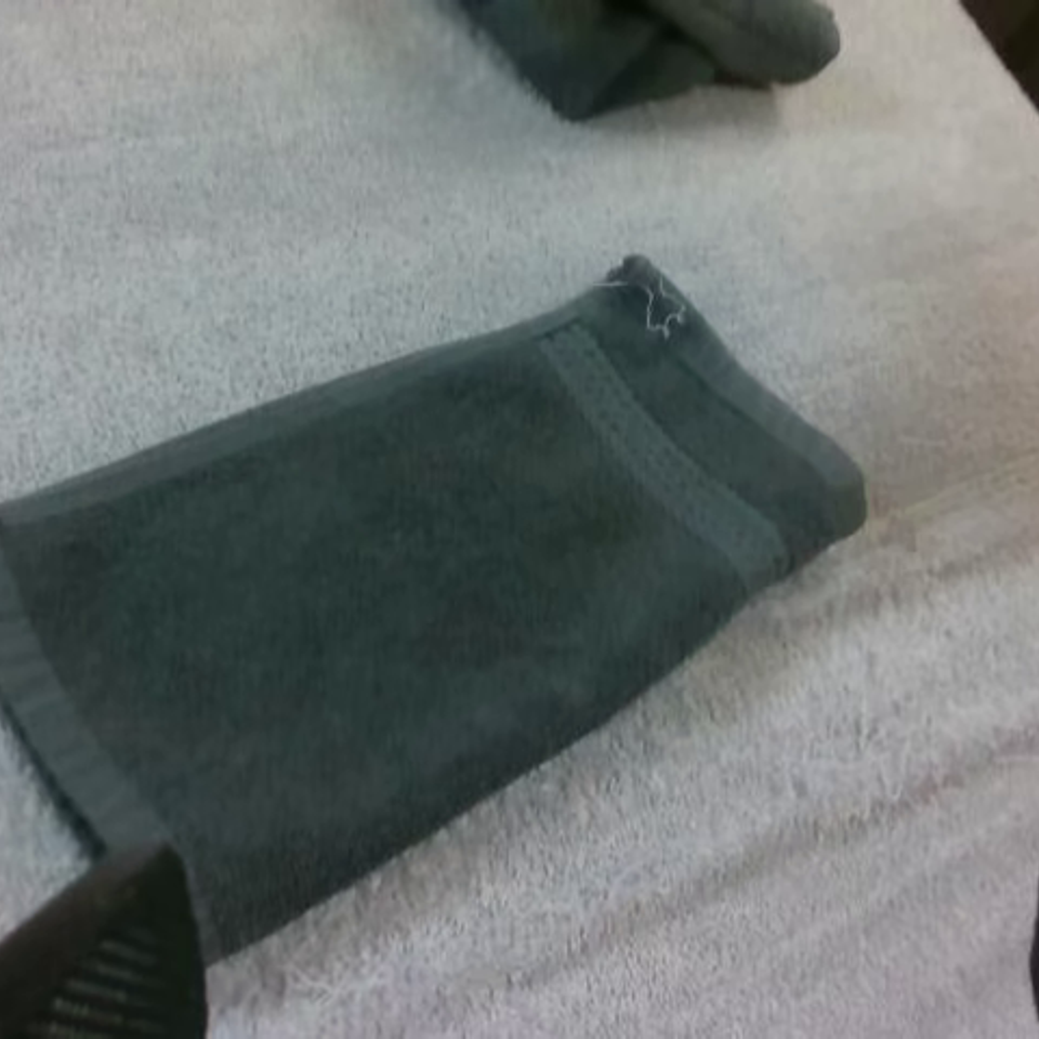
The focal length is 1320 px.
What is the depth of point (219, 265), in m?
0.44
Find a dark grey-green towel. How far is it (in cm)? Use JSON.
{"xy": [275, 639], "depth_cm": 38.6}
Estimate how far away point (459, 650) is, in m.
0.41
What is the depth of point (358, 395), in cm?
43.8
